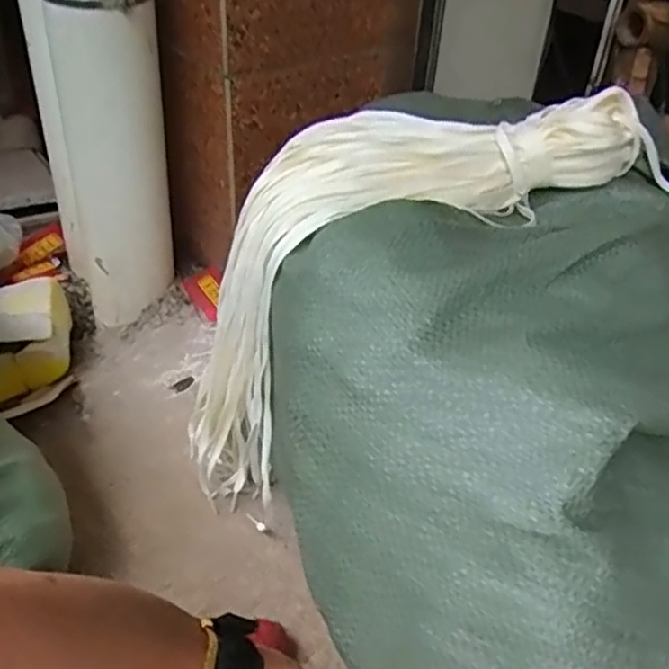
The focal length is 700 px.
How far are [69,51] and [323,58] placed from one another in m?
0.27

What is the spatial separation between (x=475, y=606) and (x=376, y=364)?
13.4 centimetres

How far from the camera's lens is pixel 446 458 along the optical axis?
365 millimetres

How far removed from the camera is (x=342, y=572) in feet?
1.29

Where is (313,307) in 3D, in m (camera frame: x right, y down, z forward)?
(-0.013, -0.017, 0.428)

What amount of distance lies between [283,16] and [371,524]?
1.870ft

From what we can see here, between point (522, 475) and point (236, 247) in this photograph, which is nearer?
point (522, 475)

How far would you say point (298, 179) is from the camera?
0.54 meters

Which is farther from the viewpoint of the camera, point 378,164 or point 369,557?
point 378,164

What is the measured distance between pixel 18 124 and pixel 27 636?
3.843ft

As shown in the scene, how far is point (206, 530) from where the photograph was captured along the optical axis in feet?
2.11

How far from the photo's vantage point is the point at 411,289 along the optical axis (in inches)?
15.71

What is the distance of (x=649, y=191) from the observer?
22.32 inches

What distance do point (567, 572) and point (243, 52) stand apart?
604 millimetres

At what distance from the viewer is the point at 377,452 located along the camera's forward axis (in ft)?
1.25

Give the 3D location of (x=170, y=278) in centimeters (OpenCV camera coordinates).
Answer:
(-21.7, -7.4, 92.6)

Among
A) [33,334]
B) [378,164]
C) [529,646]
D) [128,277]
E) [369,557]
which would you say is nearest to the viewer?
[529,646]

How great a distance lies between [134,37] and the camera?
28.16 inches

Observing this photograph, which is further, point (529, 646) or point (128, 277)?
point (128, 277)

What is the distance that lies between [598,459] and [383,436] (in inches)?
4.31

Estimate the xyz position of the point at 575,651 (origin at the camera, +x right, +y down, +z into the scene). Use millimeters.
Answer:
(115, 151, 334)

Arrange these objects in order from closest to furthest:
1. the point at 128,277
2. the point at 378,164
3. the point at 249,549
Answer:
the point at 378,164, the point at 249,549, the point at 128,277

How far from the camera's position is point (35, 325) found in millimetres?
790
